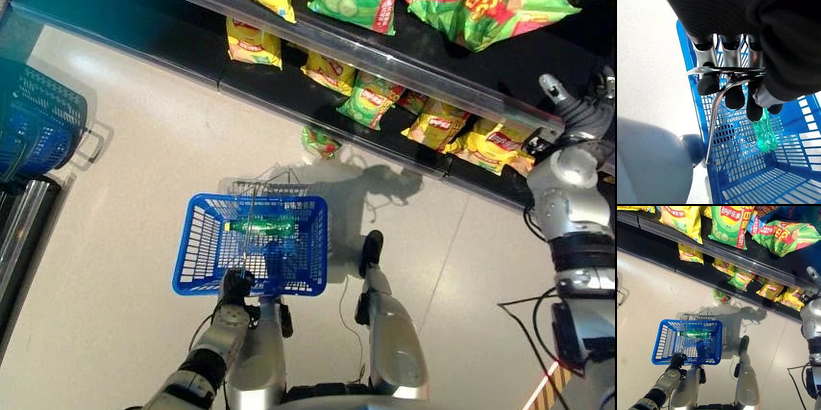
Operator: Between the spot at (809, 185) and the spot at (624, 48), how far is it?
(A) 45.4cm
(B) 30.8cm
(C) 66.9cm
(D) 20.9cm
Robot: C
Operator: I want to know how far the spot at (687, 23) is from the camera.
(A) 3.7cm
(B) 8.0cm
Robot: B
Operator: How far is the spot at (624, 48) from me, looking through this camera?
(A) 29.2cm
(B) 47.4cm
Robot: B
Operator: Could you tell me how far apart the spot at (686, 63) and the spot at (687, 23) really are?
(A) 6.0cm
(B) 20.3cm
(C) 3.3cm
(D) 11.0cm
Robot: B
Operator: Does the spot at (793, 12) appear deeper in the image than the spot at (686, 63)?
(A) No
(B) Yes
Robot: A
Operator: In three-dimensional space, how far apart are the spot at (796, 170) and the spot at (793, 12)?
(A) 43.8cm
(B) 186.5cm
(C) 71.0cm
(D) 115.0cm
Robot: A
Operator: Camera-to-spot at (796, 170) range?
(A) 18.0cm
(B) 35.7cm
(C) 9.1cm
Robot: B
